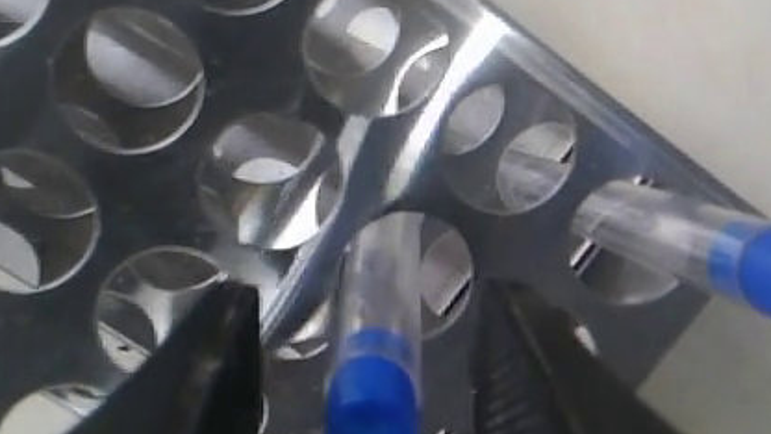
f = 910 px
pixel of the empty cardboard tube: empty cardboard tube not found
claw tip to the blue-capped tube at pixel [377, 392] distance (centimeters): 1.2
